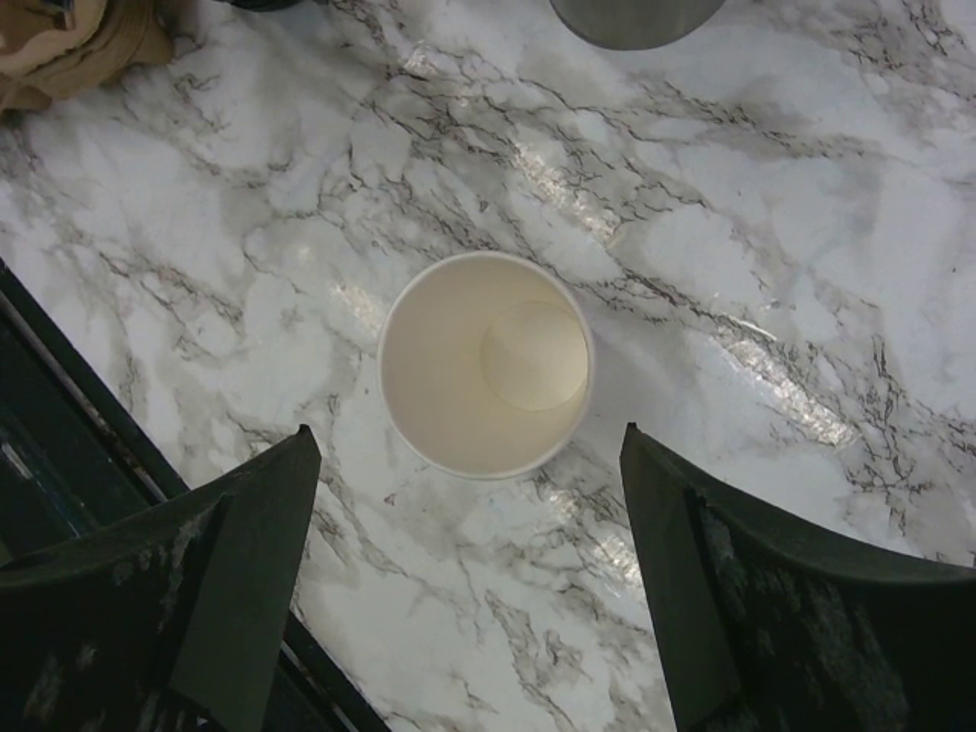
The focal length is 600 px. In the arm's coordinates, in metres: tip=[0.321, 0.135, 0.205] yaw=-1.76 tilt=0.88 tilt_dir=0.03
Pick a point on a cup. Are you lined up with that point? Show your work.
Cup: at (485, 339)
Going straight down, the gripper lands at: (570, 396)
Offset right in the image ≈ -0.050 m
Offset up in the image ≈ 0.032 m
Image right, in the arm's axes = (cos(yaw), sin(yaw)) = (cos(-1.76), sin(-1.76)) = (-0.188, -0.982)
Image up, in the arm's axes = (-sin(yaw), cos(yaw)) = (0.982, -0.188)
Move = offset right × image right + offset up × image up = -0.050 × (-0.188, -0.982) + 0.032 × (0.982, -0.188) = (0.041, 0.043) m
Goal = tip + move = (0.321, 0.135) + (0.041, 0.043) = (0.362, 0.178) m
Length of the move = √(0.041² + 0.043²) = 0.059 m
Lined up (within 0.02 m)? 0.059 ≥ 0.02, so no
